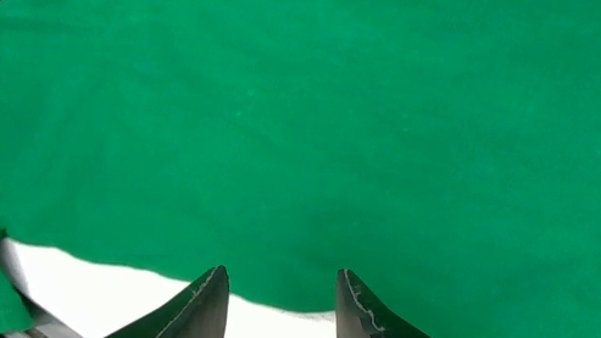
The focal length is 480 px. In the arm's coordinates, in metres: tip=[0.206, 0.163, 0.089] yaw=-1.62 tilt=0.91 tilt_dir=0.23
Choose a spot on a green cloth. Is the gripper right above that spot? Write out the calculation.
Green cloth: pixel (437, 111)
Where the gripper would land: (339, 261)
Error right in the picture ≈ 0.042 m
Error up in the picture ≈ 0.064 m
Picture right, in the arm's axes = (cos(yaw), sin(yaw)) = (cos(-1.62), sin(-1.62)) = (-0.049, -0.999)
Picture up, in the arm's axes = (-sin(yaw), cos(yaw)) = (0.999, -0.049)
Move = error right × picture right + error up × picture up = 0.042 × (-0.049, -0.999) + 0.064 × (0.999, -0.049) = (0.062, -0.045) m
Goal = tip + move = (0.206, 0.163) + (0.062, -0.045) = (0.268, 0.118) m
Length of the move = √(0.062² + (-0.045)²) = 0.077 m
Lined up (within 0.02 m)? 0.077 ≥ 0.02, so no
